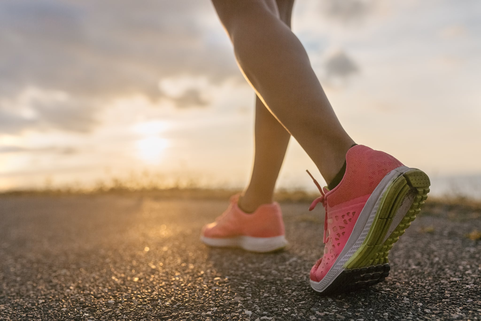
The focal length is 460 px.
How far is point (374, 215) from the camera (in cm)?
63.7
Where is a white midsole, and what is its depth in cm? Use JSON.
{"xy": [360, 228], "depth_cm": 65.7}
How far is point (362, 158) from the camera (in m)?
0.66
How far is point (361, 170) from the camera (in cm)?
65.7
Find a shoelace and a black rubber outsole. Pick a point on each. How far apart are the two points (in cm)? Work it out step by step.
Shoelace: at (323, 204), depth: about 72.8 cm
Black rubber outsole: at (357, 279), depth: about 66.4 cm
Difference across the image: about 10.7 cm
Depth difference = 72.8 - 66.4 = 6.4 cm
Distance = sqrt(difference across the image^2 + depth difference^2) = sqrt(10.7^2 + 6.4^2) = 12.5 cm
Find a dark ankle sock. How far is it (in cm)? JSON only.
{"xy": [338, 175], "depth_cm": 68.6}
